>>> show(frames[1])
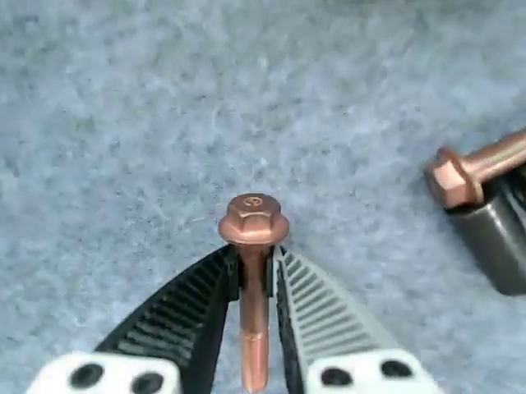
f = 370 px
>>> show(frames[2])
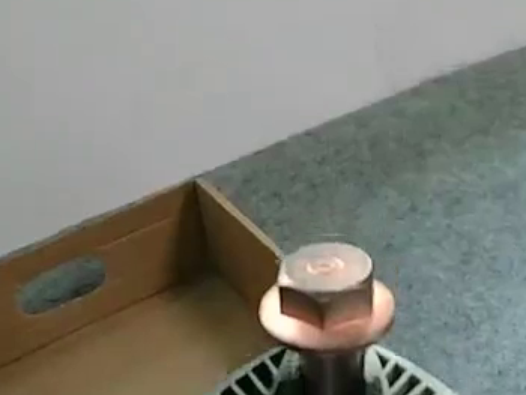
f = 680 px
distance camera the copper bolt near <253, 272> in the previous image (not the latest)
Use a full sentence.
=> Along the camera's viewing axis, the copper bolt near <253, 272> in the previous image (not the latest) is 118 mm out.
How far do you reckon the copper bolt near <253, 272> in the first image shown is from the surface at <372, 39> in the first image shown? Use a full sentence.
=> The distance from the copper bolt near <253, 272> in the first image shown to the surface at <372, 39> in the first image shown is 78 mm.
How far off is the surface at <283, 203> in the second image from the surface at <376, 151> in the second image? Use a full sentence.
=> Measured in 3D, the distance from the surface at <376, 151> in the second image to the surface at <283, 203> in the second image is 88 mm.
